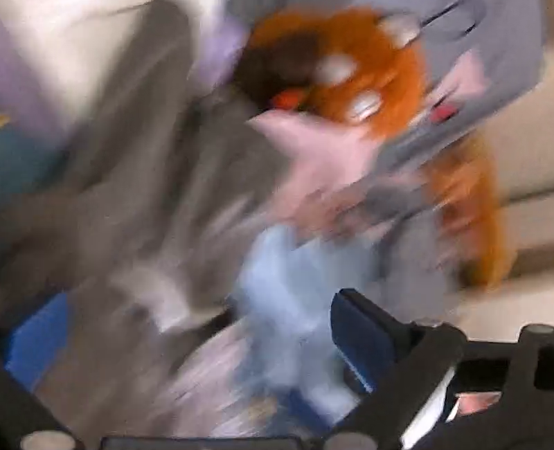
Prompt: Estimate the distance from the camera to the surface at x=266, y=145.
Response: 0.362 m

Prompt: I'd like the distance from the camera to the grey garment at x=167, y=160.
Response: 0.278 m

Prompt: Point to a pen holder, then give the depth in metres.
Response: not in the image

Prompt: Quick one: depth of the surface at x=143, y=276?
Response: 0.262 m

